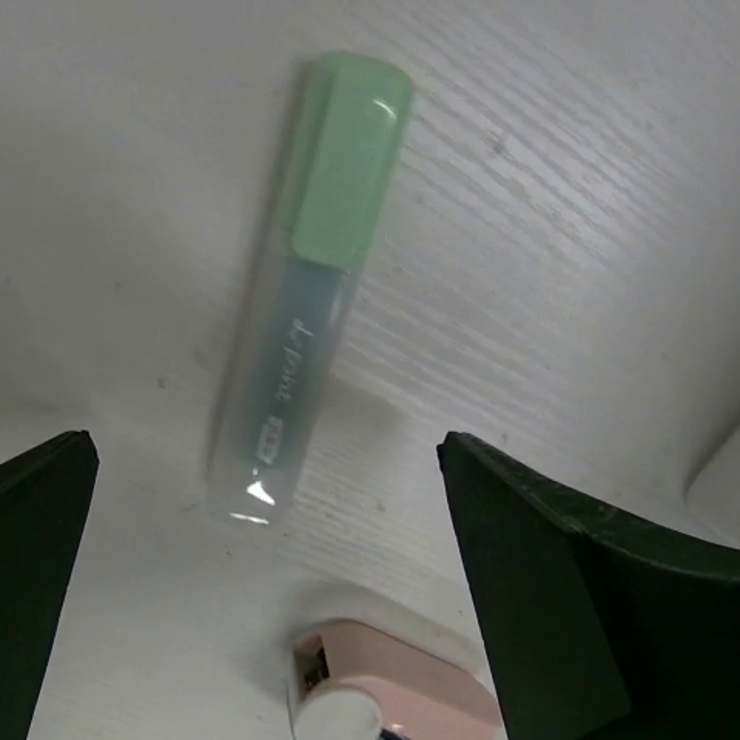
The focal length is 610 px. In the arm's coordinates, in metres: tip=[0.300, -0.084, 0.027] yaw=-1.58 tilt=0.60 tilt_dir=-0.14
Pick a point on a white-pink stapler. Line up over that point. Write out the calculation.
White-pink stapler: at (392, 702)
Where the gripper would land: (266, 436)
Gap right in the picture ≈ 0.033 m
Gap up in the picture ≈ -0.080 m
Picture right, in the arm's axes = (cos(yaw), sin(yaw)) = (cos(-1.58), sin(-1.58)) = (-0.009, -1.000)
Picture up, in the arm's axes = (-sin(yaw), cos(yaw)) = (1.000, -0.009)
Move = gap right × picture right + gap up × picture up = 0.033 × (-0.009, -1.000) + (-0.080) × (1.000, -0.009) = (-0.080, -0.032) m
New position = tip + move = (0.300, -0.084) + (-0.080, -0.032) = (0.220, -0.116) m
Length of the move = √((-0.080)² + (-0.032)²) = 0.086 m
Lined up already (within 0.02 m)? 0.086 ≥ 0.02, so no
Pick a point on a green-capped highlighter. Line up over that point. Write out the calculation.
Green-capped highlighter: at (315, 293)
Where the gripper would land: (266, 436)
Gap right in the picture ≈ 0.012 m
Gap up in the picture ≈ 0.036 m
Picture right, in the arm's axes = (cos(yaw), sin(yaw)) = (cos(-1.58), sin(-1.58)) = (-0.009, -1.000)
Picture up, in the arm's axes = (-sin(yaw), cos(yaw)) = (1.000, -0.009)
Move = gap right × picture right + gap up × picture up = 0.012 × (-0.009, -1.000) + 0.036 × (1.000, -0.009) = (0.036, -0.012) m
New position = tip + move = (0.300, -0.084) + (0.036, -0.012) = (0.336, -0.096) m
Length of the move = √(0.036² + (-0.012)²) = 0.038 m
Lined up already (within 0.02 m)? 0.038 ≥ 0.02, so no
